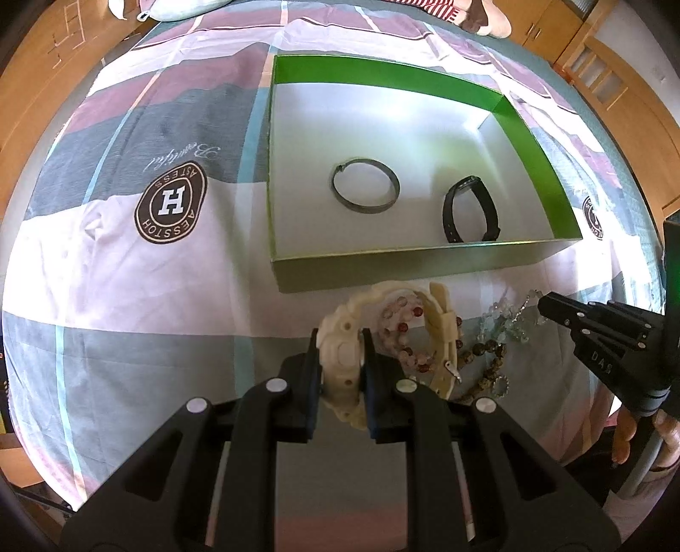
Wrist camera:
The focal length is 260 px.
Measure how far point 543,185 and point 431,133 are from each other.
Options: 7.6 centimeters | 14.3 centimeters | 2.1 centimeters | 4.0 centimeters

14.3 centimeters

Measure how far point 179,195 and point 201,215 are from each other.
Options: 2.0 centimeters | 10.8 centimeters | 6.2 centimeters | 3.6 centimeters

3.6 centimeters

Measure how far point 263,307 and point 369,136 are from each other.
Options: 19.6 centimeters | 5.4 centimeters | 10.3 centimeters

19.6 centimeters

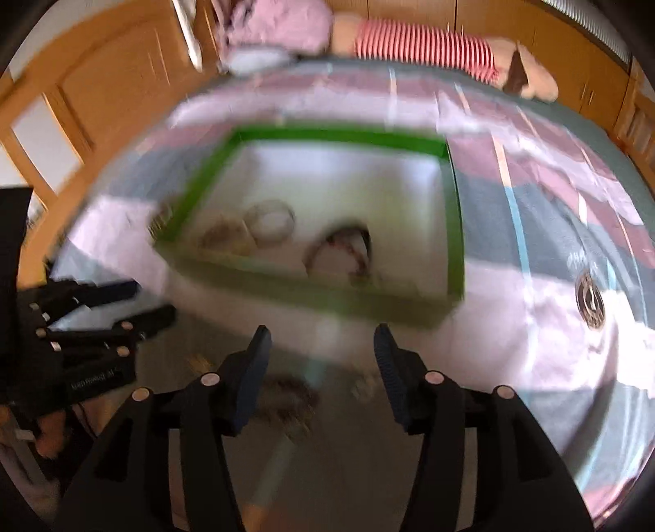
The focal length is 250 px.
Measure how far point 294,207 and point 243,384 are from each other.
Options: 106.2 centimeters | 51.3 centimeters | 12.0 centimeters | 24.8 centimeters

24.8 centimeters

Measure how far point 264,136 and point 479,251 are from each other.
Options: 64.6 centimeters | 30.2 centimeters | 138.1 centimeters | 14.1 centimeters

30.2 centimeters

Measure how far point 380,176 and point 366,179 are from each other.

2.0 centimeters.

